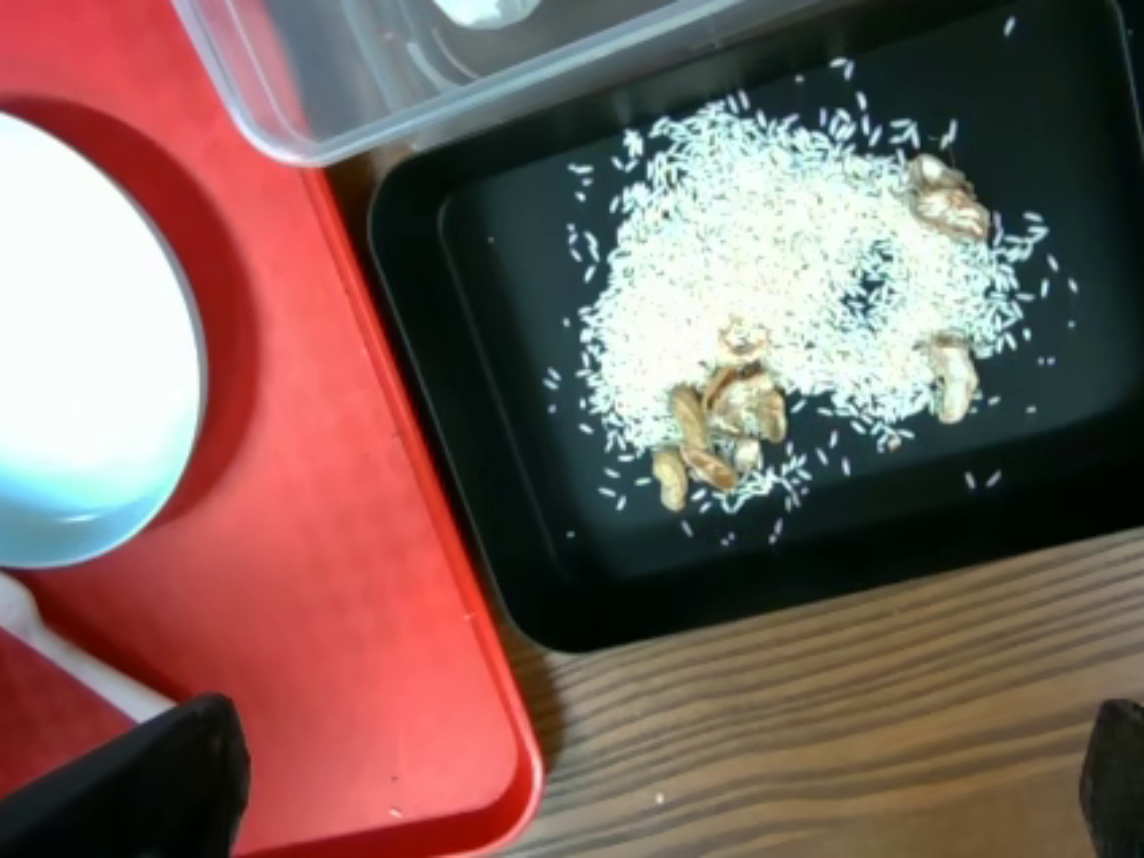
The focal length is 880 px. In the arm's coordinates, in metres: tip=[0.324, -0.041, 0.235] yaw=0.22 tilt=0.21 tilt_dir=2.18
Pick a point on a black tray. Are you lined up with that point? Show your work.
Black tray: at (1083, 95)
Where the gripper would land: (718, 365)
Offset right in the picture ≈ 0.121 m
Offset up in the picture ≈ 0.095 m
Picture right, in the arm's axes = (cos(yaw), sin(yaw)) = (cos(0.22), sin(0.22)) = (0.976, 0.218)
Picture up, in the arm's axes = (-sin(yaw), cos(yaw)) = (-0.218, 0.976)
Move = offset right × picture right + offset up × picture up = 0.121 × (0.976, 0.218) + 0.095 × (-0.218, 0.976) = (0.097, 0.119) m
Target = tip + move = (0.324, -0.041) + (0.097, 0.119) = (0.421, 0.078) m
Distance to move = √(0.097² + 0.119²) = 0.154 m
Lined up (within 0.02 m)? 0.154 ≥ 0.02, so no
